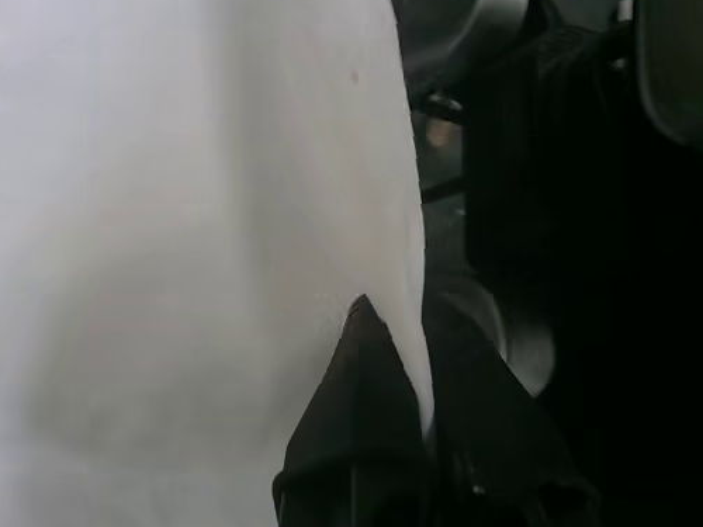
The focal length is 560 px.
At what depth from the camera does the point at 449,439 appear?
0.200 ft

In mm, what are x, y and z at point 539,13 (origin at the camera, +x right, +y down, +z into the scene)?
(122, -163, 359)

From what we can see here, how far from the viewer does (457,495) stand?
5.9 centimetres

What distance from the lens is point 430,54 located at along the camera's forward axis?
356 millimetres

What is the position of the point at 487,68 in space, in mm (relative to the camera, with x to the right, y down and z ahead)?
(89, -128, 362)

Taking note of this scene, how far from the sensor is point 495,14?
34.7 centimetres

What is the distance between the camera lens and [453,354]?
0.232 ft

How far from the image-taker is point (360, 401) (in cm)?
6.3

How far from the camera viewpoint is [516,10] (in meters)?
0.351

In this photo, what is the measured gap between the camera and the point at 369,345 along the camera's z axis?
69 millimetres

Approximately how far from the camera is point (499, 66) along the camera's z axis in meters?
0.341
